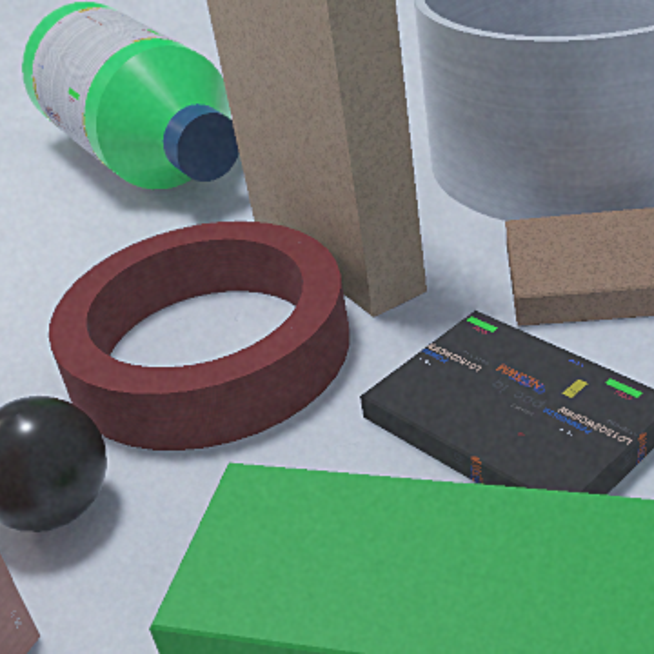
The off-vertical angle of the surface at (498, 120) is 0 deg.
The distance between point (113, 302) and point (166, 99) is 4.1 inches.
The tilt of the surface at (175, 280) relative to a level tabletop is 90 deg.
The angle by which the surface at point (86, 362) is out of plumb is 90 deg.
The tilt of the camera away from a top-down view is 54 deg.
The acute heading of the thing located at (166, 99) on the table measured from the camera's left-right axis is 56 deg.
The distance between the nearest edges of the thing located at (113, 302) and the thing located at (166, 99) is 1.6 inches.
